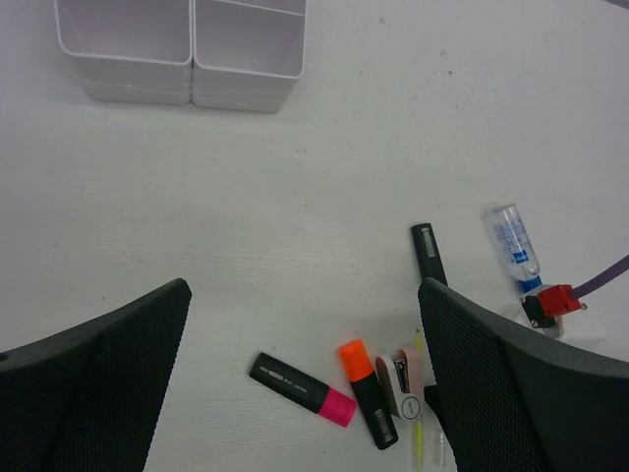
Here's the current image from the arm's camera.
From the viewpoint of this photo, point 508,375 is three inches away.
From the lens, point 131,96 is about fourteen inches away.
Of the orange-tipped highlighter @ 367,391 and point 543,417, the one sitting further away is the orange-tipped highlighter @ 367,391.
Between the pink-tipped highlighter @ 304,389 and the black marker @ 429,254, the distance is eight inches.
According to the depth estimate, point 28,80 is thirteen inches from the camera.
